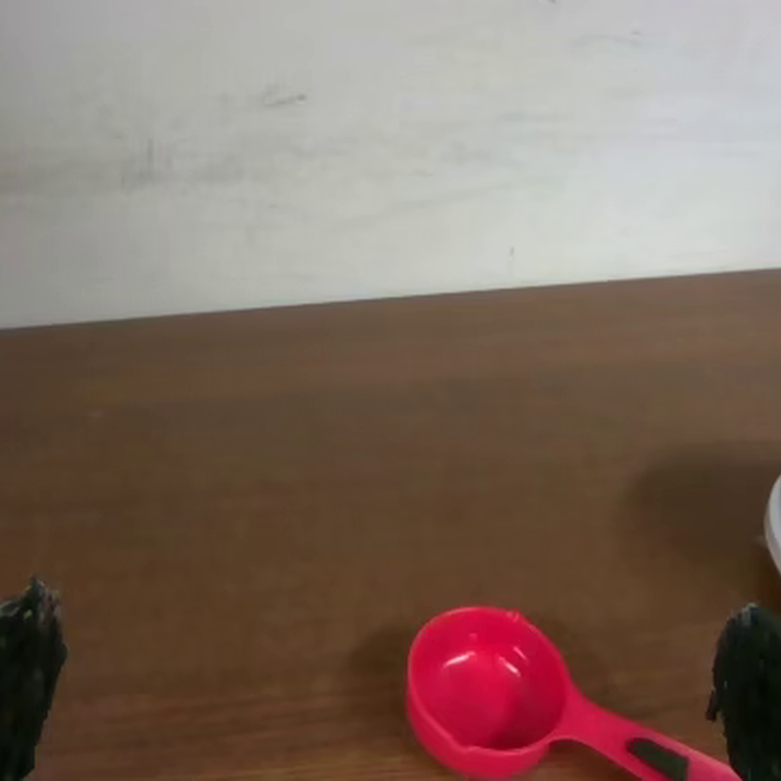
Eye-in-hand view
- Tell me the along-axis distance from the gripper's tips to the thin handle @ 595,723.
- 10 cm
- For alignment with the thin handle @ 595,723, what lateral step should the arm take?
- 7 cm right
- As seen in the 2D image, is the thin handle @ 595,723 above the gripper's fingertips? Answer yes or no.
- no
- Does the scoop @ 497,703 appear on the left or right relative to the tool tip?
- right
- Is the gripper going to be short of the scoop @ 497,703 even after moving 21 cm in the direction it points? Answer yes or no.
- no
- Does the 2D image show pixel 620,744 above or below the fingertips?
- below
